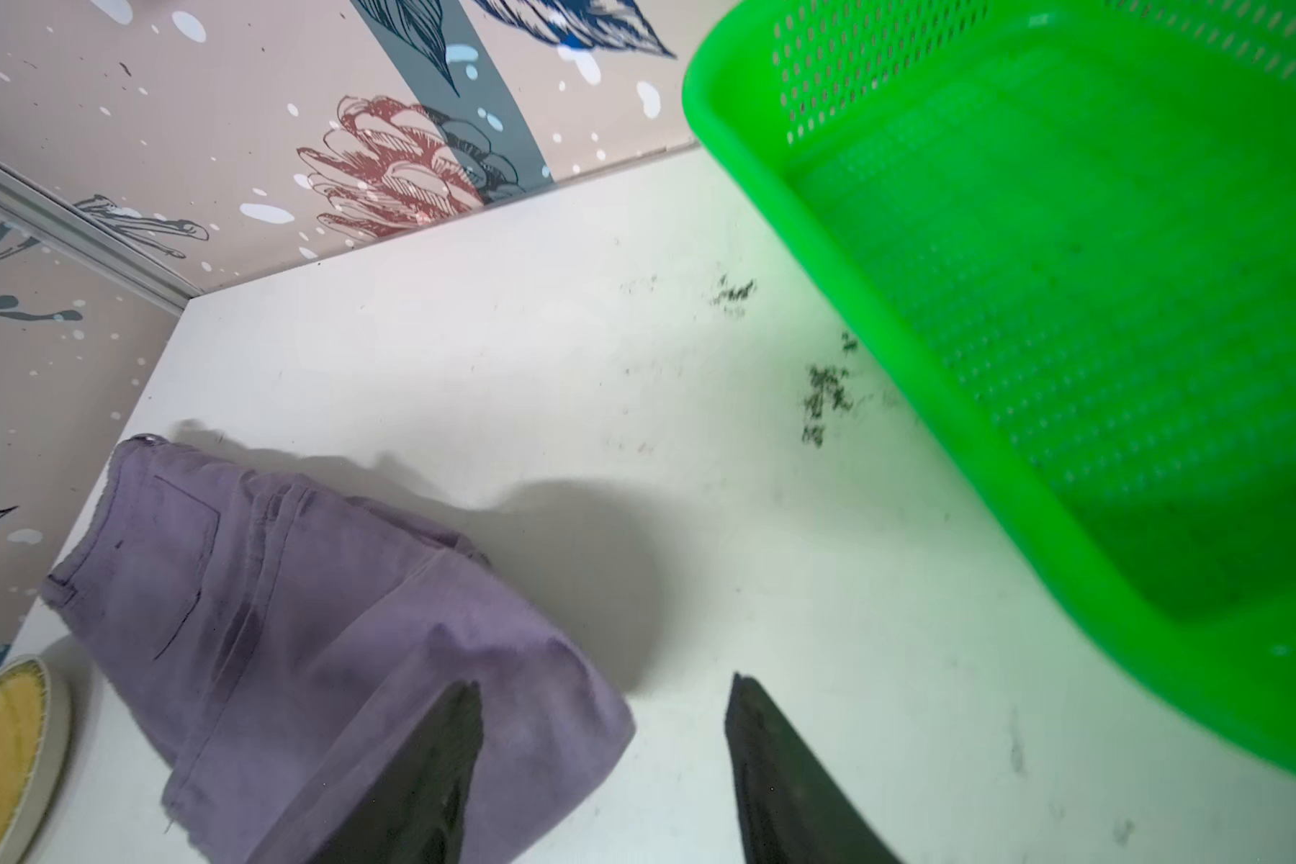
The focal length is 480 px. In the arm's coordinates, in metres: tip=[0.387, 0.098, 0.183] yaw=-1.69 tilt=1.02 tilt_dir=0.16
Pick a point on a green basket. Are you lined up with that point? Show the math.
Green basket: pixel (737, 150)
Going straight down, the gripper lands at: (748, 709)
Gap right in the image ≈ 0.043 m, after correcting for the viewing angle (in raw pixels, the point is left of the landing spot)
Gap up in the image ≈ 0.224 m
Image right, in the arm's axes = (cos(yaw), sin(yaw)) = (cos(-1.69), sin(-1.69)) = (-0.119, -0.993)
Image up, in the arm's axes = (-sin(yaw), cos(yaw)) = (0.993, -0.119)
Move = gap right · image right + gap up · image up = 0.043 · (-0.119, -0.993) + 0.224 · (0.993, -0.119) = (0.217, -0.069) m
Goal = tip + move = (0.387, 0.098) + (0.217, -0.069) = (0.604, 0.029) m
Length of the move = √(0.217² + (-0.069)²) = 0.228 m
Lined up (within 0.02 m)? 0.228 ≥ 0.02, so no
